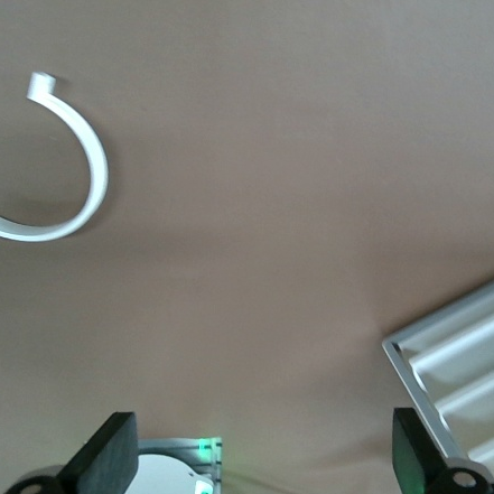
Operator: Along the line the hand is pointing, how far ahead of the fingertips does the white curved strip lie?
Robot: 276 millimeters.
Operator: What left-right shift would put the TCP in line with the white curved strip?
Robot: Left 239 millimeters.
